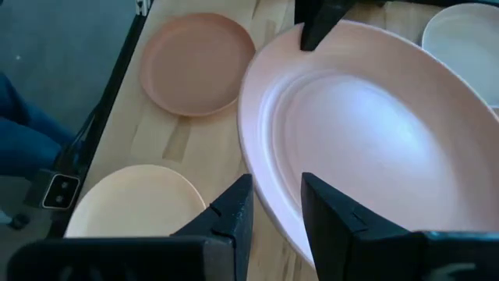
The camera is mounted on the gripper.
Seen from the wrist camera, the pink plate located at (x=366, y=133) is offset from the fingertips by 7.1 cm to the right.
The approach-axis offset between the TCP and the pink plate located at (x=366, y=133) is 7.8 cm.
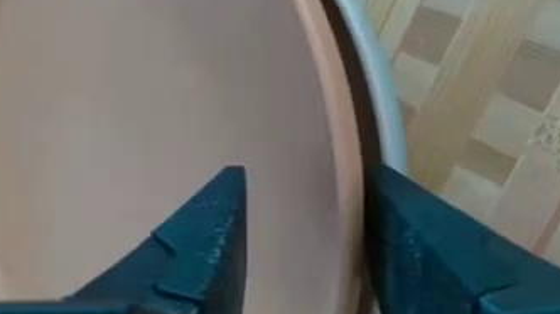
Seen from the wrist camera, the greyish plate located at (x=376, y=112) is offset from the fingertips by 1.4 cm to the right.
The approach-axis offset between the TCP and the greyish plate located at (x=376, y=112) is 0.6 cm.
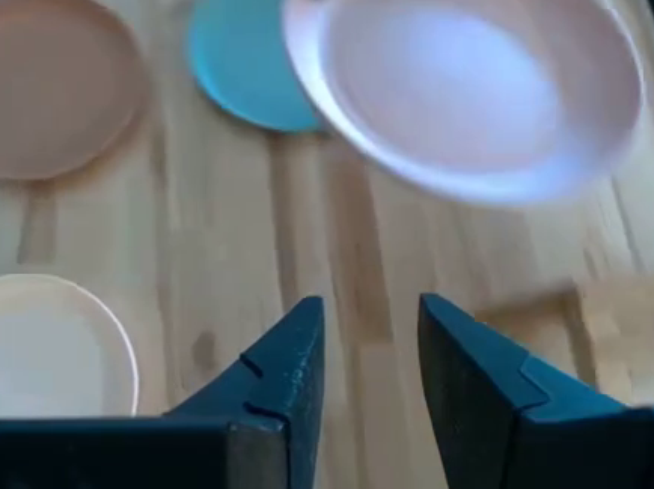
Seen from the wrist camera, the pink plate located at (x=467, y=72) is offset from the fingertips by 6.9 cm to the right.
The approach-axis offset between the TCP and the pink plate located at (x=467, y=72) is 19.5 cm.
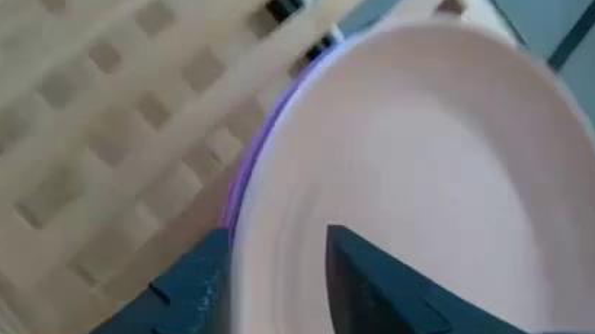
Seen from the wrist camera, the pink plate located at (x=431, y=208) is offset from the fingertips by 6.7 cm to the right.
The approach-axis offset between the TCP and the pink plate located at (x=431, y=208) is 7.4 cm.
